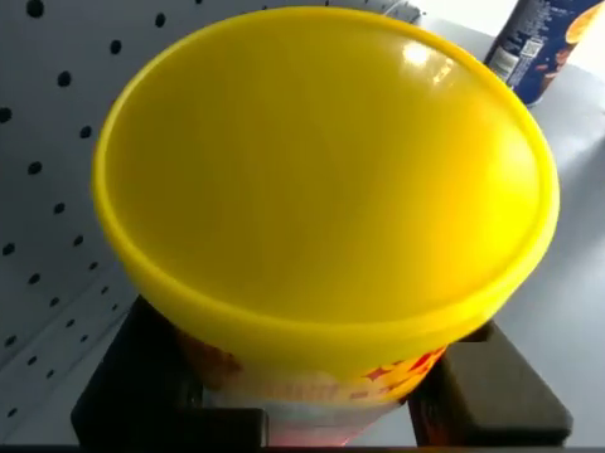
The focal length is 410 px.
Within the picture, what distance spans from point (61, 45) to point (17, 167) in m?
0.051

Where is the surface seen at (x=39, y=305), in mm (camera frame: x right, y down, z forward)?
(-135, 41, 201)

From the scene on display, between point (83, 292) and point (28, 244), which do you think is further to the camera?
point (83, 292)

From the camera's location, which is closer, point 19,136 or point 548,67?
point 19,136

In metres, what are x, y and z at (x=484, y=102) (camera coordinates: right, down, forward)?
(0.031, -0.021, 0.075)

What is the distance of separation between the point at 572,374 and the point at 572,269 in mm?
85

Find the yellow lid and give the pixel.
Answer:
[328, 176]

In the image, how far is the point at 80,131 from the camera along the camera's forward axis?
17.7 centimetres

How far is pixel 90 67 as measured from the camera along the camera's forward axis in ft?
0.548

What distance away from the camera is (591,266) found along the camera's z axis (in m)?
0.328

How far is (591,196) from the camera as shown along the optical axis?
0.374 metres

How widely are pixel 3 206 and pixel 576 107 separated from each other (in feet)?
1.665

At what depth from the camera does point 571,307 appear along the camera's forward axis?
0.996 ft

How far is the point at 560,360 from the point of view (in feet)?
0.913

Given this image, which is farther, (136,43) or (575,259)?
(575,259)

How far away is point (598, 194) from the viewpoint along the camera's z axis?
37.7 cm

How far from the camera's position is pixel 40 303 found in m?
0.201

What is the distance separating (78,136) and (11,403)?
0.153 meters
